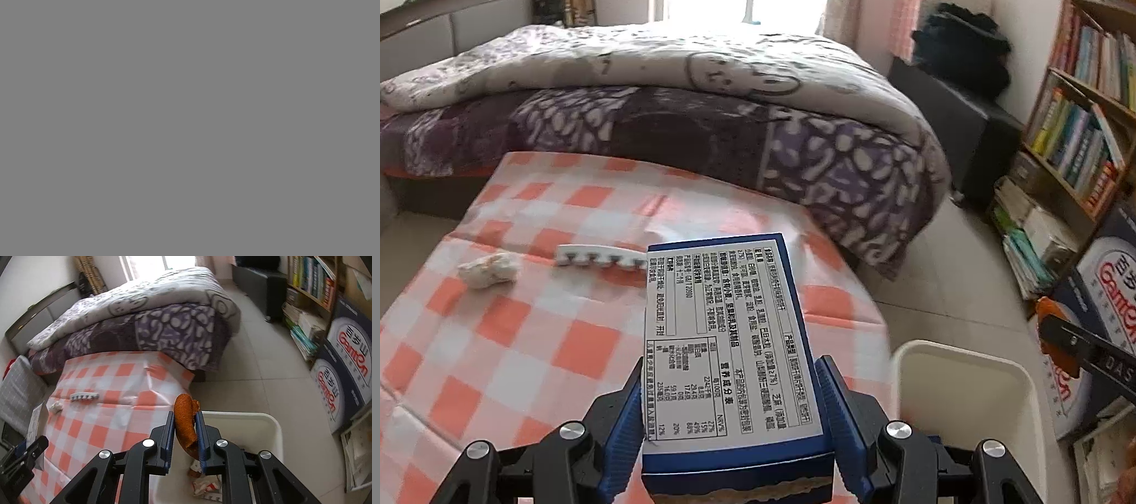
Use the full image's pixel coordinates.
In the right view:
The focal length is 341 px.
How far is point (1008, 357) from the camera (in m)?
0.639
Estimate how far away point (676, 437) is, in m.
0.092
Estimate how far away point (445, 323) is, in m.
0.290
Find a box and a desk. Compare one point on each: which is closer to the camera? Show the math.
Box: at (729, 351), depth ≈ 11.1 cm
Desk: at (484, 357), depth ≈ 27.5 cm
Depths: 11.1 < 27.5
Closer: box
